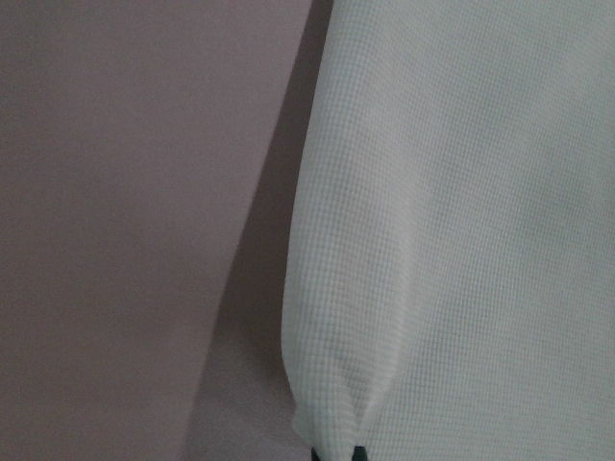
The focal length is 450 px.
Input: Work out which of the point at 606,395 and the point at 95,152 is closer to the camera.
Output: the point at 95,152
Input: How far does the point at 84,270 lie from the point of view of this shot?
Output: 16.3 cm
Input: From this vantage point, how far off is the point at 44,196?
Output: 16.0 cm
